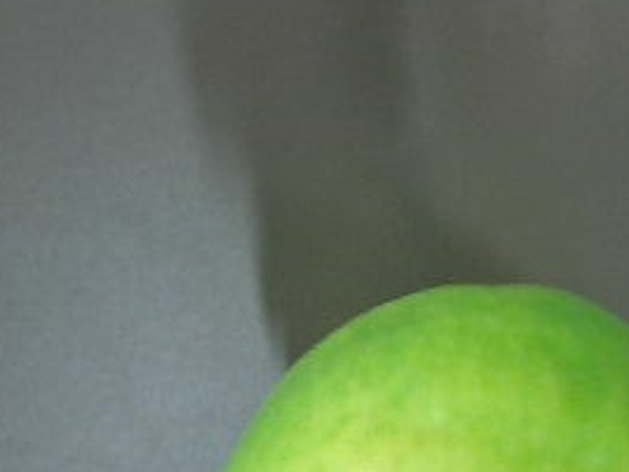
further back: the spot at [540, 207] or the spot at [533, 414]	spot at [540, 207]
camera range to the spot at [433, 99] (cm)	15.9
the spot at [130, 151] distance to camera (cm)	16.7
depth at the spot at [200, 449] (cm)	18.5
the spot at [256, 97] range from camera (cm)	16.2
